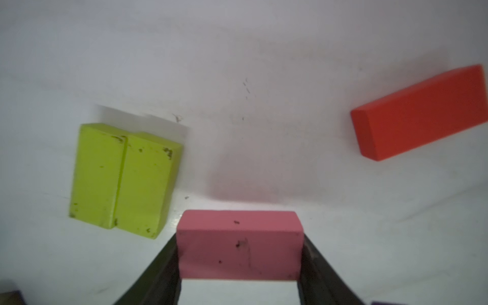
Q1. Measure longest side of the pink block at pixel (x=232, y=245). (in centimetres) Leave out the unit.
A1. 5.9

